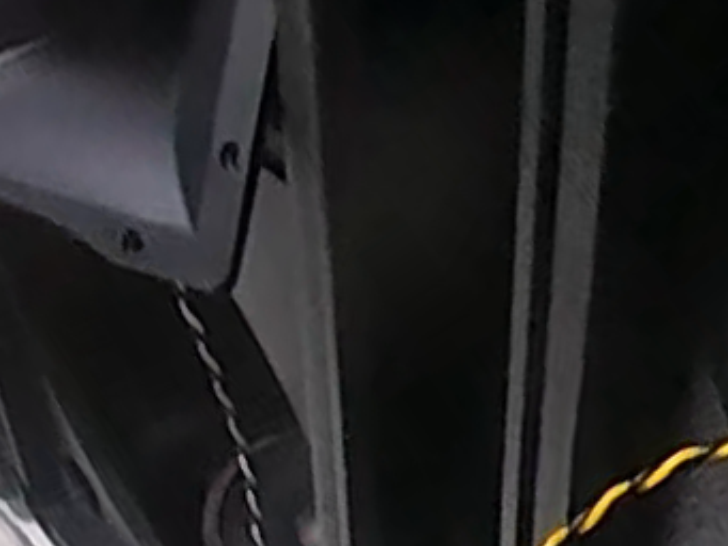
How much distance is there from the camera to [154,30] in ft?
1.443

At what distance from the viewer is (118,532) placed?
0.894 meters

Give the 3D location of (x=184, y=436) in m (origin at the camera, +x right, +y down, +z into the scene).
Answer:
(-0.119, 0.109, 0.867)

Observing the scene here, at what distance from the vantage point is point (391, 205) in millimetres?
438

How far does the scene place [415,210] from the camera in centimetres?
44.5

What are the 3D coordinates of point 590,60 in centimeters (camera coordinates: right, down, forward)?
(4.5, -4.2, 25.8)

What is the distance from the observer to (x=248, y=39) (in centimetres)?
37.5

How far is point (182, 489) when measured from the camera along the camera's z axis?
0.872 meters

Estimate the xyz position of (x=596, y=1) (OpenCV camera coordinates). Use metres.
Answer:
(0.045, -0.052, 0.250)

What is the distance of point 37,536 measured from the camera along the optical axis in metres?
0.913

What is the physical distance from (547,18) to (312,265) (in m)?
0.163

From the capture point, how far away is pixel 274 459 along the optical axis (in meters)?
0.857

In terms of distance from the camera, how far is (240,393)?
0.822 metres
